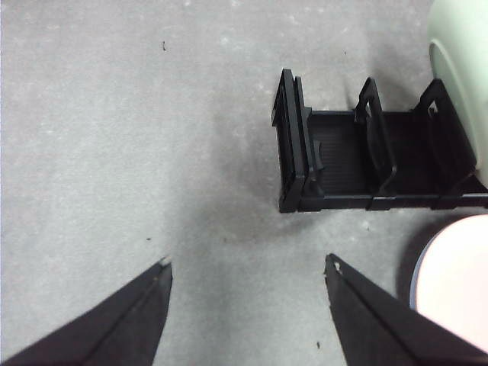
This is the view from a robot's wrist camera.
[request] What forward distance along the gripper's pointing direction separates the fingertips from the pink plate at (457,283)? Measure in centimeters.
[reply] about 17.3cm
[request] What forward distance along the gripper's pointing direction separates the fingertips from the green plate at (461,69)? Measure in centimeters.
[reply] about 17.9cm
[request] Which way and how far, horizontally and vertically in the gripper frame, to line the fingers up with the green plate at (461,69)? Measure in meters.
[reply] 0.163m to the right and 0.060m up
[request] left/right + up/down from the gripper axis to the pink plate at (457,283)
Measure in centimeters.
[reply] 19.8cm to the right and 13.5cm down
